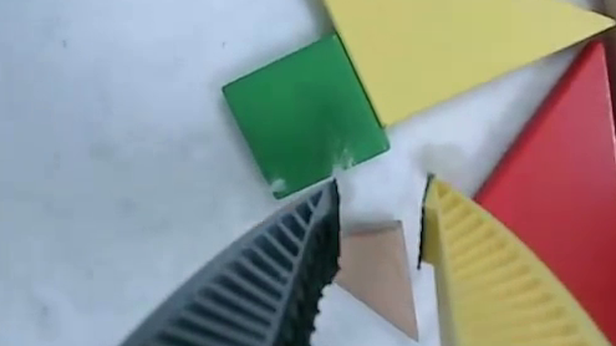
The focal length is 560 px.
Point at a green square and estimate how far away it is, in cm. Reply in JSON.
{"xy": [304, 116], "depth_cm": 15.6}
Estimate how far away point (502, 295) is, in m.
0.10
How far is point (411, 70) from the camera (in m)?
0.15
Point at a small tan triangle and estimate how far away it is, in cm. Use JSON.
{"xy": [383, 276], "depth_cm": 16.6}
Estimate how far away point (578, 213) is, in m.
0.16
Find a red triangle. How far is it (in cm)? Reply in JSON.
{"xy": [571, 191], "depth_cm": 15.6}
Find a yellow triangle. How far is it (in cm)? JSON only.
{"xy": [428, 21], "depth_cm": 15.4}
